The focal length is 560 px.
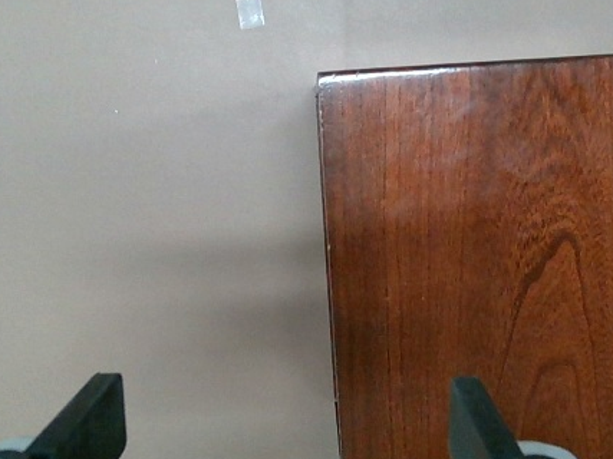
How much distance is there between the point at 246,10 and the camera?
0.537 metres

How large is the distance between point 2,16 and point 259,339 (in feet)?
1.377

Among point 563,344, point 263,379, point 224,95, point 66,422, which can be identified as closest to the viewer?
point 66,422

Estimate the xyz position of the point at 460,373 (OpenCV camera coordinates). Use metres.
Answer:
(0.106, 0.099, 0.390)

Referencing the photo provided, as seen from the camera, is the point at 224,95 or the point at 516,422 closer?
the point at 516,422

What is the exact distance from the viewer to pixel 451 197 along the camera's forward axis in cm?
36.3

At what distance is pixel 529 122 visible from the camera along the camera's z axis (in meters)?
0.353

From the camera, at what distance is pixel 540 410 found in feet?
1.298

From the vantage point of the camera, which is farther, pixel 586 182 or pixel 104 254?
pixel 104 254

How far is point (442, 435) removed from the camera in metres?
0.400

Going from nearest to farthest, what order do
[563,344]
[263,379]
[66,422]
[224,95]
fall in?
[66,422] → [563,344] → [224,95] → [263,379]

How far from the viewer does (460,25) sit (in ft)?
1.773

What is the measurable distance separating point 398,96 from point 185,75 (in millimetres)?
278

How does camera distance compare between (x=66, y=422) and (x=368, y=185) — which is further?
(x=368, y=185)

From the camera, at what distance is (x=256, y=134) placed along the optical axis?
0.562 metres

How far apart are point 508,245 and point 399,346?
10.0 cm

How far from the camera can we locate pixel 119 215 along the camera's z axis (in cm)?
57.9

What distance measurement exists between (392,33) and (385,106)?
0.745 ft

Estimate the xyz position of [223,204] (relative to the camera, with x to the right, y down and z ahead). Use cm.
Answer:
(-8.6, -2.7, 57.7)

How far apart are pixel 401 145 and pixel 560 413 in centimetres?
22.2

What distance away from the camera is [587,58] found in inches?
13.64

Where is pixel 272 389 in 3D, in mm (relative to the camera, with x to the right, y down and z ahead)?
(-38, 174, 618)

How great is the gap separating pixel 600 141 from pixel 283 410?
429mm
